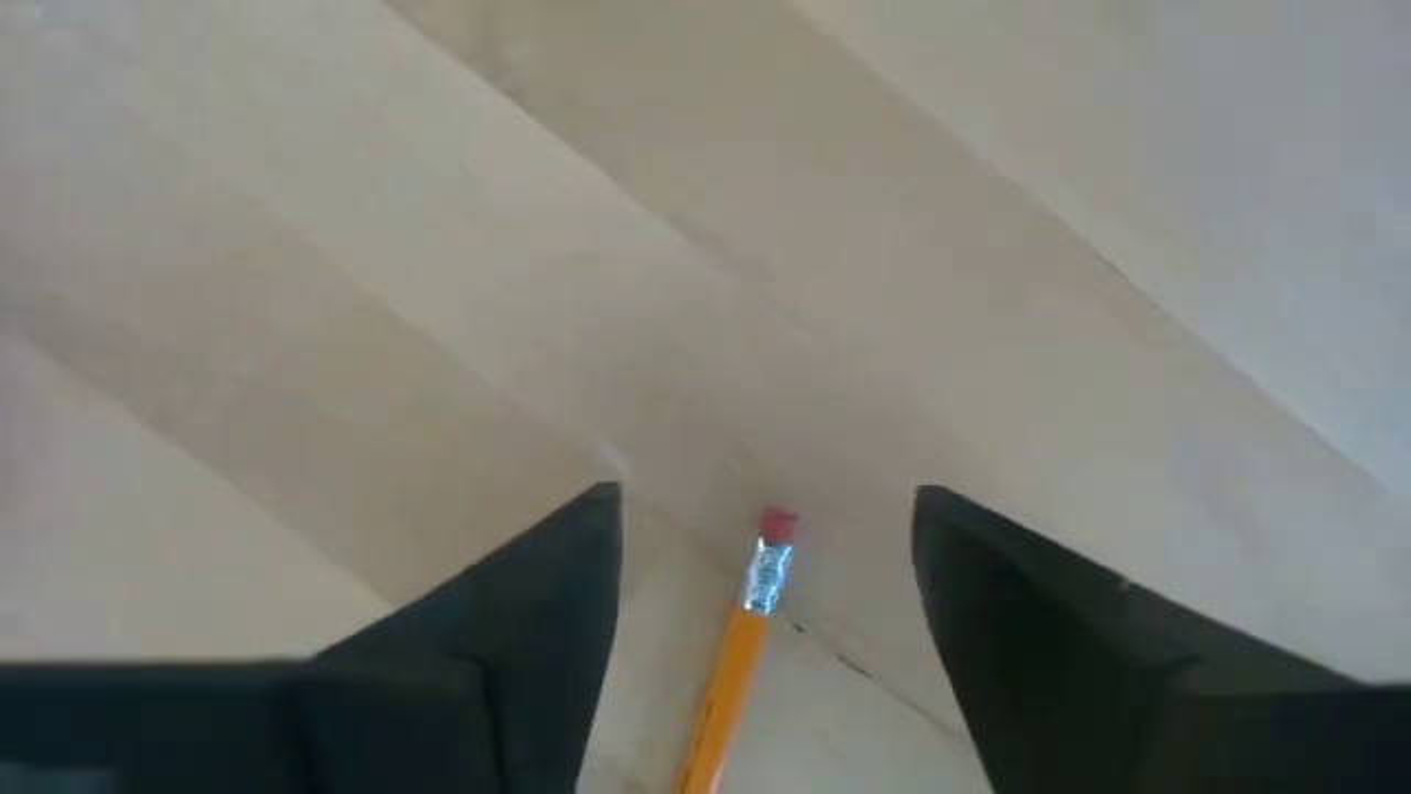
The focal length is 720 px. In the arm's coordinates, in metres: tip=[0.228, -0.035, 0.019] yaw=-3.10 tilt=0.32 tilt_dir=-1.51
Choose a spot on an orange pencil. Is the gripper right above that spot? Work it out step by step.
Orange pencil: at (746, 629)
Spot straight below the gripper: (759, 490)
Offset right in the picture ≈ -0.002 m
Offset up in the picture ≈ -0.025 m
Picture right, in the arm's axes = (cos(yaw), sin(yaw)) = (cos(-3.10), sin(-3.10)) = (-0.999, -0.042)
Picture up, in the arm's axes = (-sin(yaw), cos(yaw)) = (0.042, -0.999)
Move = offset right × picture right + offset up × picture up = -0.002 × (-0.999, -0.042) + (-0.025) × (0.042, -0.999) = (0.001, 0.025) m
Target = tip + move = (0.228, -0.035) + (0.001, 0.025) = (0.229, -0.010) m
Distance to move = √(0.001² + 0.025²) = 0.025 m
Lined up (within 0.02 m)? 0.025 ≥ 0.02, so no
